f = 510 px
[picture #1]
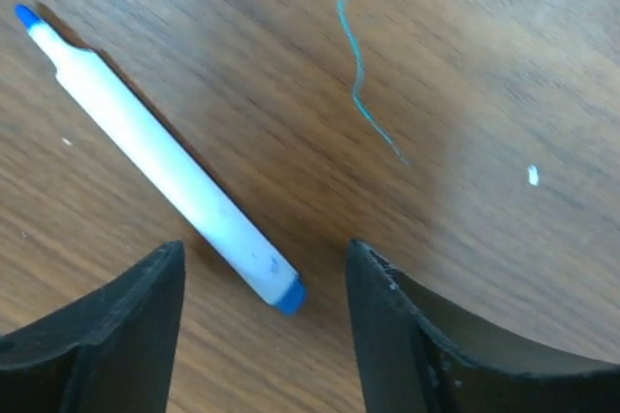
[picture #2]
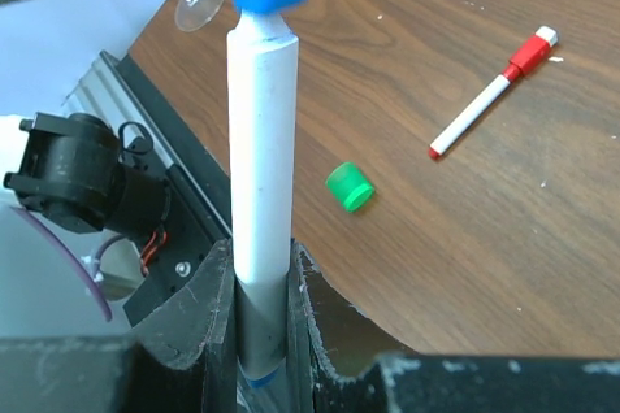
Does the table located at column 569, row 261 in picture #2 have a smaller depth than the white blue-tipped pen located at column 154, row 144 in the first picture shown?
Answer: nope
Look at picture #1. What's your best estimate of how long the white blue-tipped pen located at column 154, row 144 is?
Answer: 0.11 m
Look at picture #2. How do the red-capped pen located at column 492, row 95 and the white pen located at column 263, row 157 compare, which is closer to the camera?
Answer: the white pen
